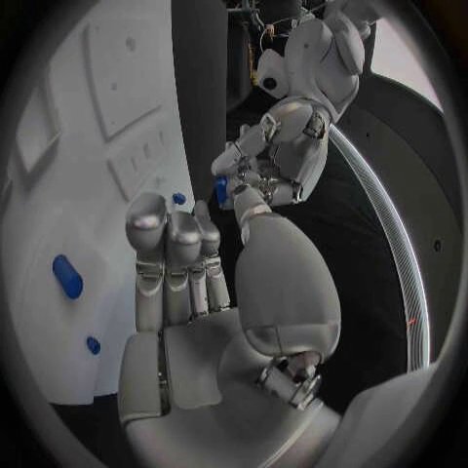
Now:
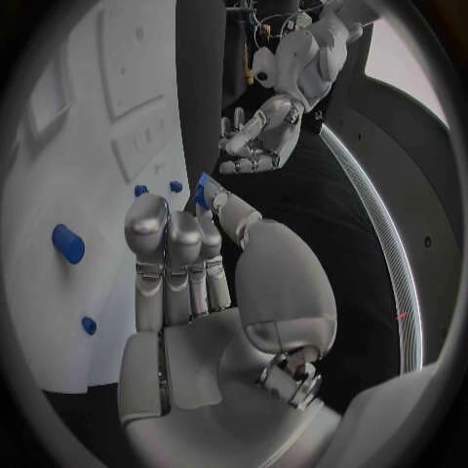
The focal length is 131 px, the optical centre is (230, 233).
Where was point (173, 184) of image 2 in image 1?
[175, 196]
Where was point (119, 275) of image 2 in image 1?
[122, 292]
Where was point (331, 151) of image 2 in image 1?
[339, 151]
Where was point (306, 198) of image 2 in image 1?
[314, 200]
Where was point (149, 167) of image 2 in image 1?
[149, 182]
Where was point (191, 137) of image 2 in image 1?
[194, 145]
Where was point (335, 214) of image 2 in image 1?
[344, 217]
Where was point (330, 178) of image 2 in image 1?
[338, 179]
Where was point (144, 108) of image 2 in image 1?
[141, 122]
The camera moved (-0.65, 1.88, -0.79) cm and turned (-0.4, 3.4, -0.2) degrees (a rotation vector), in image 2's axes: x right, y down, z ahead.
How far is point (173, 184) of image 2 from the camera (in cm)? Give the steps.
Match in image 1: (175, 196)
Lens distortion: too large to triangulate
Estimated depth: about 24.3 cm
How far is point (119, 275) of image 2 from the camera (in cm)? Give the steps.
Match in image 1: (122, 292)
Lens distortion: too large to triangulate
Estimated depth: about 13.6 cm
